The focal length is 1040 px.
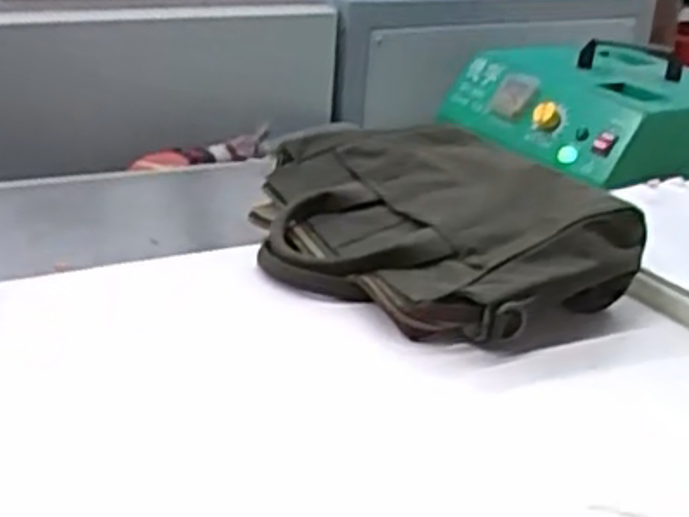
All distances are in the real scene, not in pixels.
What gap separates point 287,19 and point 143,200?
0.456 metres

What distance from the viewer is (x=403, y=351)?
682mm

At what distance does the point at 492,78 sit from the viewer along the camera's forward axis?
1.333 metres

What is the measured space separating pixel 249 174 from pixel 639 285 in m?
0.391

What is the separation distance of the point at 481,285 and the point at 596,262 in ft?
0.276

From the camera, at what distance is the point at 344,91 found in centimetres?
150.7

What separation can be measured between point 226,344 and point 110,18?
0.640 m

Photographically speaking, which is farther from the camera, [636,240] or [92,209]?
[92,209]

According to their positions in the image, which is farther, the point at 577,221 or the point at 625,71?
the point at 625,71

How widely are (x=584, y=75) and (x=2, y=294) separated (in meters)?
0.853

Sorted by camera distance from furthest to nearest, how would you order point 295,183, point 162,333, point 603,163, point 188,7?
1. point 188,7
2. point 603,163
3. point 295,183
4. point 162,333

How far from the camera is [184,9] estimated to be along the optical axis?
4.211ft

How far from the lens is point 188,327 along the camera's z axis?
0.702 metres

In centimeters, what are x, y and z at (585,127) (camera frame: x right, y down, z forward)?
(28.2, -15.3, 119.9)

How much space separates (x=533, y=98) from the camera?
1.271 metres

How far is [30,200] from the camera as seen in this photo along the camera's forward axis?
2.988 feet

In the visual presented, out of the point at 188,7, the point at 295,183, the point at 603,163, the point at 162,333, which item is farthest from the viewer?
the point at 188,7

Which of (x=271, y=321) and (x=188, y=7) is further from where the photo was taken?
(x=188, y=7)

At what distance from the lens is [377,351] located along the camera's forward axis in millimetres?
685

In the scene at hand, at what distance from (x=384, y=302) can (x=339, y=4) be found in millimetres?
839

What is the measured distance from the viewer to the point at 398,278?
724 mm

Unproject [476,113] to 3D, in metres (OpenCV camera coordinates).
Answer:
(0.167, -0.184, 1.315)

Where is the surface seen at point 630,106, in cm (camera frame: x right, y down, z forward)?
(33.8, -17.9, 120.7)
